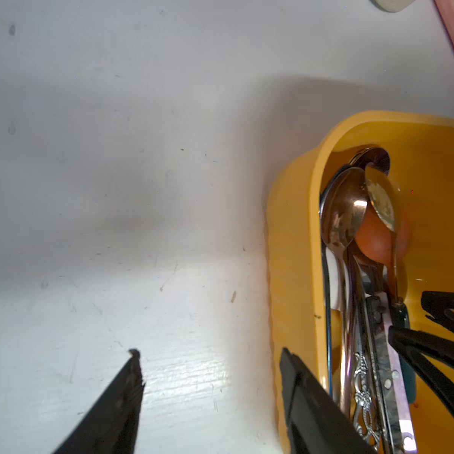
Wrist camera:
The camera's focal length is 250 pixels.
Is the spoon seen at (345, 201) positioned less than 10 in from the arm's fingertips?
yes
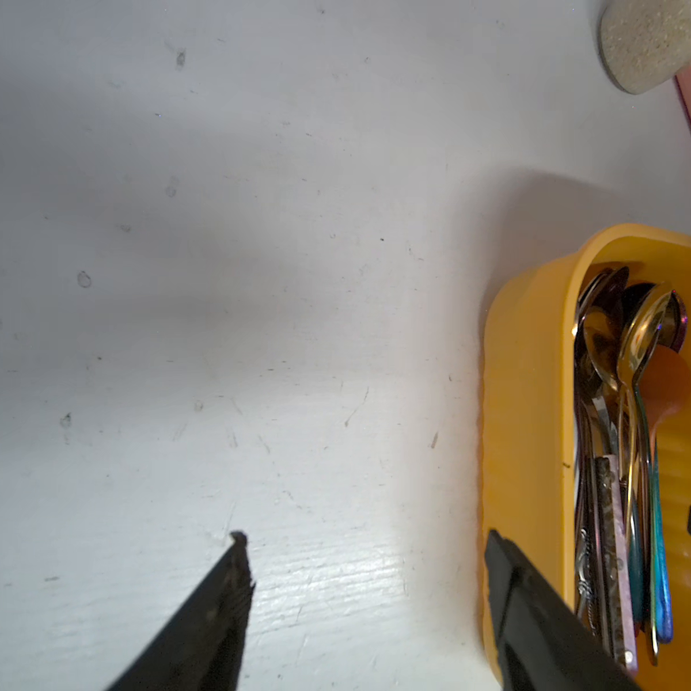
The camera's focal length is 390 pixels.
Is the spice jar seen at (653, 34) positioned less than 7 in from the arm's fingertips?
no
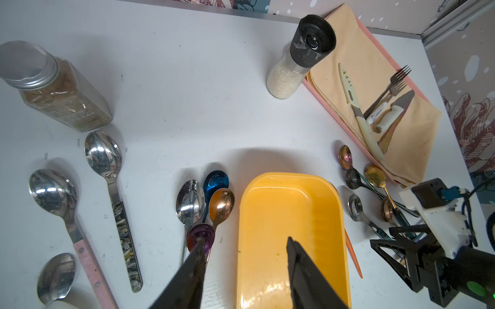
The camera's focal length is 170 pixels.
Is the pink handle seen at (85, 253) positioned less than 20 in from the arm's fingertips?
yes
